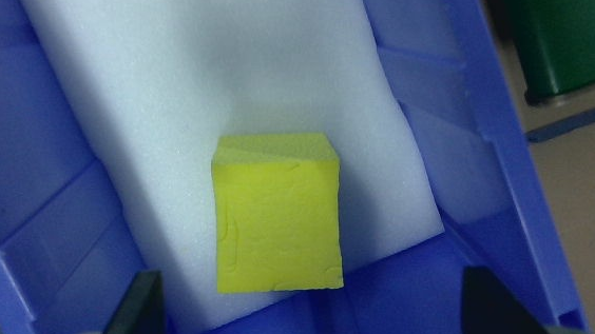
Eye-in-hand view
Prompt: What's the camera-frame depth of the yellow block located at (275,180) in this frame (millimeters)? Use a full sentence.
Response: The yellow block located at (275,180) appears at a camera distance of 220 mm.

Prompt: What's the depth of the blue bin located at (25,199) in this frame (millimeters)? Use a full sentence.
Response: The blue bin located at (25,199) appears at a camera distance of 204 mm.

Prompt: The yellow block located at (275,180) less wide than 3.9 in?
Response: Yep.

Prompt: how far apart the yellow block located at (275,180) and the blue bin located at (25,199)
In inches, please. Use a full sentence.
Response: The direct distance between the yellow block located at (275,180) and the blue bin located at (25,199) works out to 4.2 in.

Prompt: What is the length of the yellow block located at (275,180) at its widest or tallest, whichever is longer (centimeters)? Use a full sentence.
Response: The actual length of the yellow block located at (275,180) is close to 7.8 cm.

